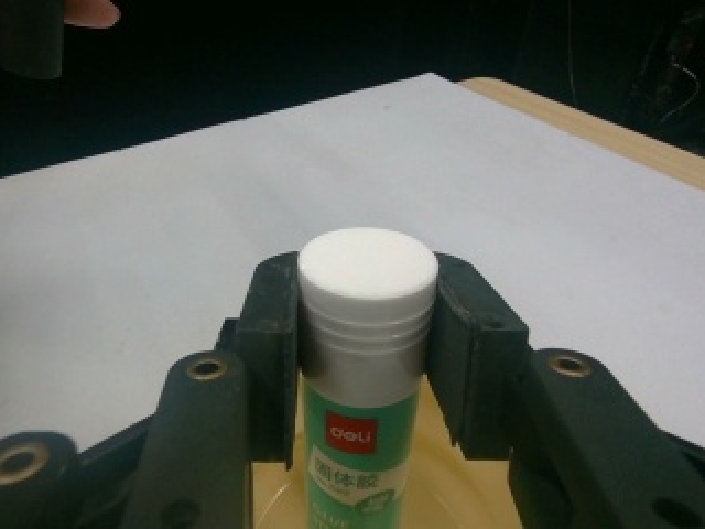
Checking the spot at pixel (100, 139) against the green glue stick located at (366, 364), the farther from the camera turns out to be the spot at pixel (100, 139).
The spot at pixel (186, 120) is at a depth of 1.197 m.
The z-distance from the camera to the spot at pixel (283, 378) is 0.074 m.
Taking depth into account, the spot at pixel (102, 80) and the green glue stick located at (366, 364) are 1.249 m apart.
